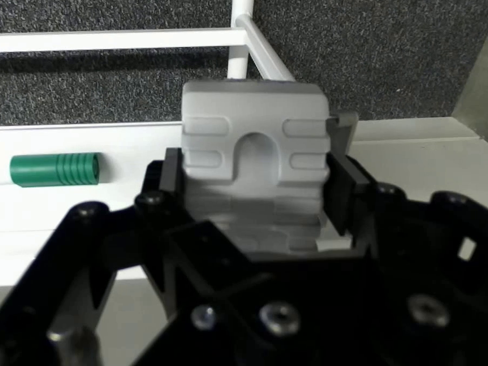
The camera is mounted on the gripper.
### How wide is the green-capped marker where the fingers would close on it in metres?
Approx. 0.017 metres

### From the image, estimate how long the green-capped marker really is. (Unit: metres)
Approx. 0.044 metres

